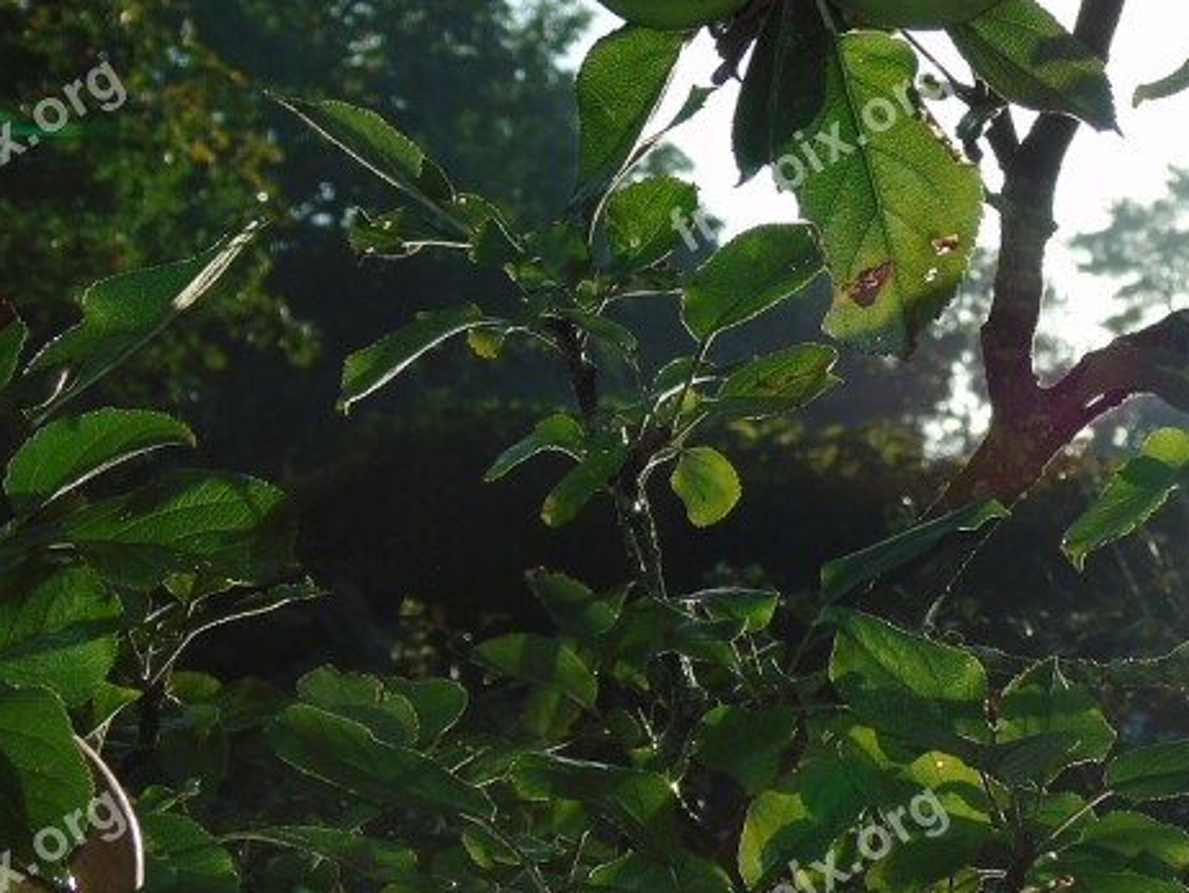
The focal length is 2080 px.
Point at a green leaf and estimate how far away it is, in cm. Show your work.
Pixel: (881, 196)
Endpoints: (860, 34), (904, 353)
Apparent size = √((904 − 860)² + (353 − 34)²) = 322 px
True size ≈ 7.8 cm
Distance = focal length × true size ÷ apparent size = 2080 × 7.8 ÷ 322 = 50.4 cm
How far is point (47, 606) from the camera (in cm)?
55.6
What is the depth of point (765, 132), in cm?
48.2
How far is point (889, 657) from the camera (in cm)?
55.4
